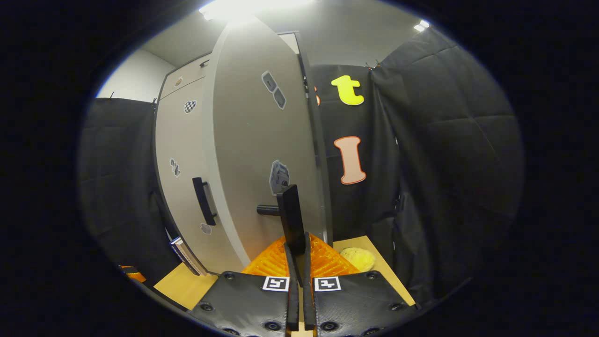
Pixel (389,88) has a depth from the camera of 0.68 m.
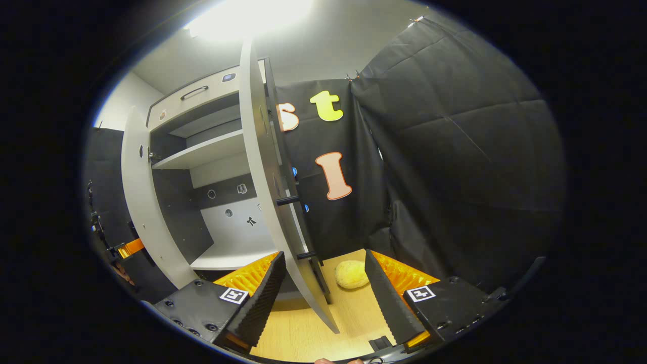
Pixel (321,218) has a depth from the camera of 0.96 m.
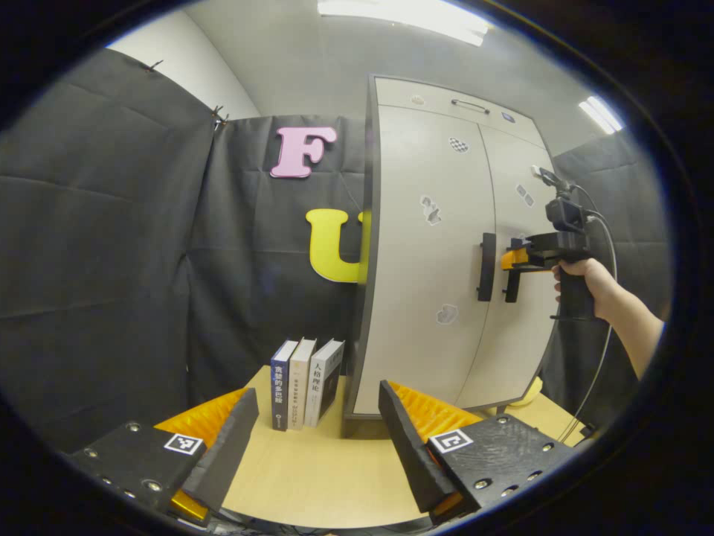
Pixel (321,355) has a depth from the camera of 0.56 m.
